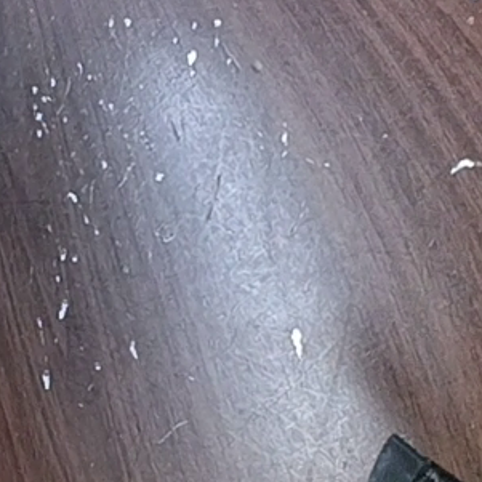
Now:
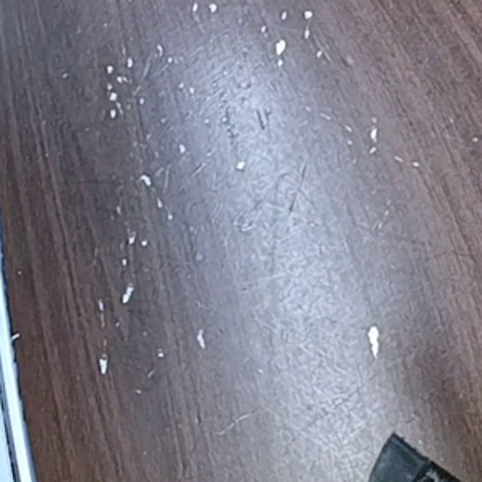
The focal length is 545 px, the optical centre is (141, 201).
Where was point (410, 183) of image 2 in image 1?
[322, 184]
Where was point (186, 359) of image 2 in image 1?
[121, 371]
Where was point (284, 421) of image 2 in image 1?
[218, 427]
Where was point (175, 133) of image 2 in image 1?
[97, 149]
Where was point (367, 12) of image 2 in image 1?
[274, 16]
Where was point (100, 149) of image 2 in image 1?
[29, 169]
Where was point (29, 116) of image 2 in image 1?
out of view
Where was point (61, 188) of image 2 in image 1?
out of view
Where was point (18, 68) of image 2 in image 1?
out of view
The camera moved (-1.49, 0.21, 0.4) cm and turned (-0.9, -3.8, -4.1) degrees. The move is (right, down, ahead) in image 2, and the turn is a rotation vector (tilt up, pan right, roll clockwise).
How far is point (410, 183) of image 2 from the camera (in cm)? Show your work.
Match in image 1: (322, 184)
Lens distortion: too large to triangulate
Depth ≈ 14.4 cm
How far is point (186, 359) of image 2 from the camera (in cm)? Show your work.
Match in image 1: (121, 371)
Lens distortion: too large to triangulate
Depth ≈ 19.2 cm
